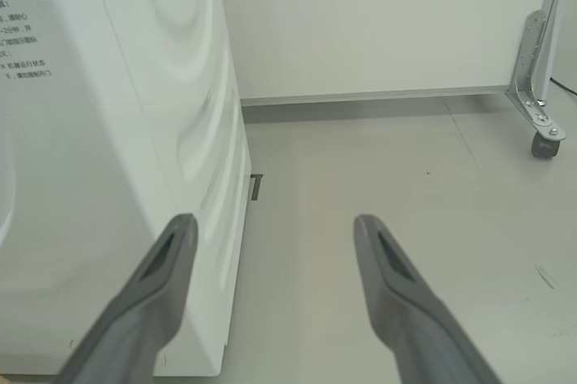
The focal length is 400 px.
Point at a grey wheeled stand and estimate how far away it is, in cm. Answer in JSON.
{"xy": [522, 90], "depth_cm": 88.5}
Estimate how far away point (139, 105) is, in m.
0.312
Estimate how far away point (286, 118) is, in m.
1.052
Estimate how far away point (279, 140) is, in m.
0.977
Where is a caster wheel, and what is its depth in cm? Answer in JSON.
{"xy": [543, 147], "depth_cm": 78.0}
